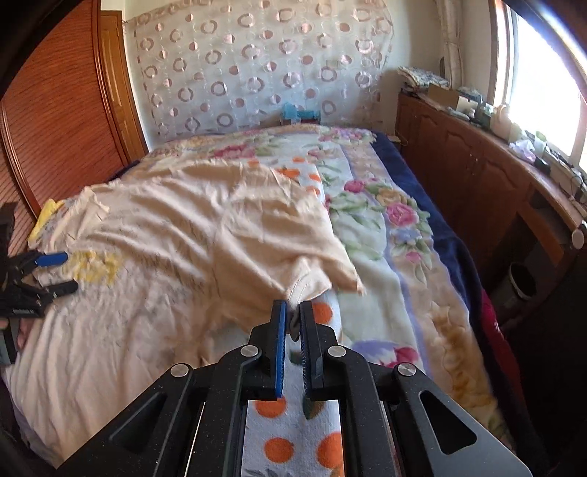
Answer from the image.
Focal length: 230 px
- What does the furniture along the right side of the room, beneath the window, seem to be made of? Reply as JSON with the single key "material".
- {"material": "wood"}
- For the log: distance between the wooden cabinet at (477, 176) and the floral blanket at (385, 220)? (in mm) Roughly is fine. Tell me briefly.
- I'd say 706 millimetres.
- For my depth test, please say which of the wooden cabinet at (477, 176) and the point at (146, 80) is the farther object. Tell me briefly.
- That's the point at (146, 80).
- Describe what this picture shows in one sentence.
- A dark gripper reaches over a bed covered with floral fabrics and a rumpled beige cloth, in a room with a patterned curtain behind and wooden furniture along the right side.
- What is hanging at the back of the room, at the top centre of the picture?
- A patterned curtain
